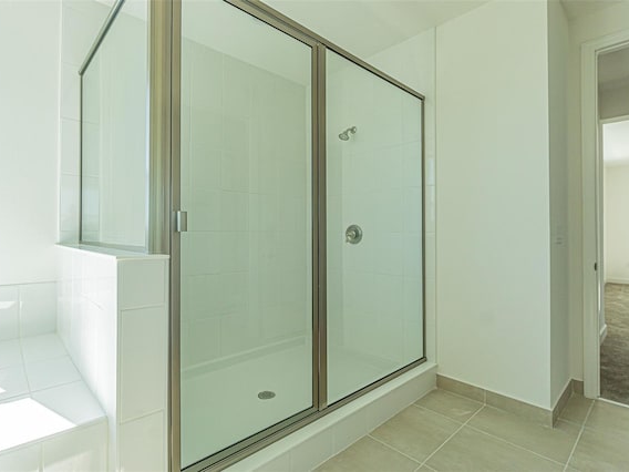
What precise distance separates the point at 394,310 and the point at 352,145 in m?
1.08

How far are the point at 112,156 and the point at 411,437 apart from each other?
186 centimetres

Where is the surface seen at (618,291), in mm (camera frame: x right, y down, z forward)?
(5156, 949, 5618)

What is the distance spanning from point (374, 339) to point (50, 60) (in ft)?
7.73

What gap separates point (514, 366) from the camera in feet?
6.09

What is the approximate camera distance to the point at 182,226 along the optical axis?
44.0 inches

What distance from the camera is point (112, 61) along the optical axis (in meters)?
1.44

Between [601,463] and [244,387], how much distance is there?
5.31ft

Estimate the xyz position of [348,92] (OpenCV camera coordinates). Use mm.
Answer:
(192, -807, 1893)

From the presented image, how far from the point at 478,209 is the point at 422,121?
28.7 inches

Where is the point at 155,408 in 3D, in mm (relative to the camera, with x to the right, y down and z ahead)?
(-445, 483, 953)

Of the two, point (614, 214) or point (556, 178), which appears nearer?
point (556, 178)

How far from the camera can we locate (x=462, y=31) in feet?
6.83

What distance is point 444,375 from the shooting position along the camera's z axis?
215 centimetres

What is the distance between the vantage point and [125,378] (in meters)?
0.89

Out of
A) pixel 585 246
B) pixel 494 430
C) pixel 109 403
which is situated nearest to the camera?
pixel 109 403

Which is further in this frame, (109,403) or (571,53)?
(571,53)

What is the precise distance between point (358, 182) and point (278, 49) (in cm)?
82

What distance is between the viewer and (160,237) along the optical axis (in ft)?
3.50

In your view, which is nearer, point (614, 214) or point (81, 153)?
point (81, 153)

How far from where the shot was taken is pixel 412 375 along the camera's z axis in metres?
2.01

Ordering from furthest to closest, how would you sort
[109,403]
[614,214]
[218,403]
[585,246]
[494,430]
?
[614,214]
[585,246]
[494,430]
[218,403]
[109,403]

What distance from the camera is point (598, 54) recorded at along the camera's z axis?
2100 mm
